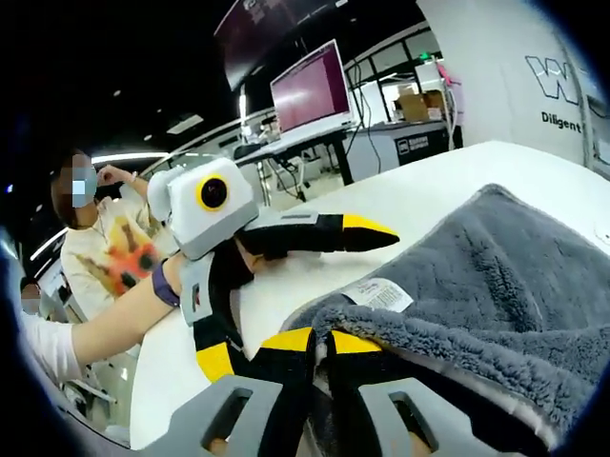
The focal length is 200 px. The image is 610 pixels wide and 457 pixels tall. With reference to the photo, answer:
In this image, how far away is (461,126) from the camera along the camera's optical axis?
1.608 meters

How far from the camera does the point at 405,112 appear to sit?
2369 mm

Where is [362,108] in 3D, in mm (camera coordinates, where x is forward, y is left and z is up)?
(3780, -1037, 2932)

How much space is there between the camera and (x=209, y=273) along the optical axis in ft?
0.450

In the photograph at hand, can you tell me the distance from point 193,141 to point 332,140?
18.672ft

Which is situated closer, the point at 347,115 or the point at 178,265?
the point at 178,265

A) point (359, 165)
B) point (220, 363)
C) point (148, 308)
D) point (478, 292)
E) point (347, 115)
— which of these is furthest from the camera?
point (359, 165)

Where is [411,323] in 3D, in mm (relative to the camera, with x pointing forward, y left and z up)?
(93, -50, -45)

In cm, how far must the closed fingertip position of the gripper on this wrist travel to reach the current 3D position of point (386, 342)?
4.5

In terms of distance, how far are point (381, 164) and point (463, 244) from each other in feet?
6.521

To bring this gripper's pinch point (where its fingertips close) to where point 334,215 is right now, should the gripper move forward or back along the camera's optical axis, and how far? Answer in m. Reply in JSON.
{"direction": "forward", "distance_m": 0.047}

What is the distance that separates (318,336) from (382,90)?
438.7 cm

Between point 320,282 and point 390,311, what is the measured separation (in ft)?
0.300

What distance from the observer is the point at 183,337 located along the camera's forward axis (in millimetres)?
164

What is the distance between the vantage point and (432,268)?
0.148 m

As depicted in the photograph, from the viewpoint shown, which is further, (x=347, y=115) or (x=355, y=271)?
(x=347, y=115)

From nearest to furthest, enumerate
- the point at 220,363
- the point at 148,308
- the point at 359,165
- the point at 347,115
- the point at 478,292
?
1. the point at 220,363
2. the point at 478,292
3. the point at 148,308
4. the point at 347,115
5. the point at 359,165

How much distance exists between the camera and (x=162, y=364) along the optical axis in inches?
5.25

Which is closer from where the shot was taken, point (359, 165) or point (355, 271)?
point (355, 271)

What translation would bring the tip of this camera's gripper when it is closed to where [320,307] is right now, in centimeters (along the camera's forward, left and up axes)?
(1.4, 0.8, 0.5)

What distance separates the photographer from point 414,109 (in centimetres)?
220.8

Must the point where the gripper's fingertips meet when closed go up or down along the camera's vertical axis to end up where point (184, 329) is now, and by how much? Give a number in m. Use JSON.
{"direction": "down", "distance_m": 0.045}

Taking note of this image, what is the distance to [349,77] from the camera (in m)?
3.574

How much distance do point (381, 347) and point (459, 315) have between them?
6.2cm

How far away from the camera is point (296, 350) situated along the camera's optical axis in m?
0.084

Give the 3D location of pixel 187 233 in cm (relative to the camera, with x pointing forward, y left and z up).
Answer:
(13.7, 10.1, 0.4)
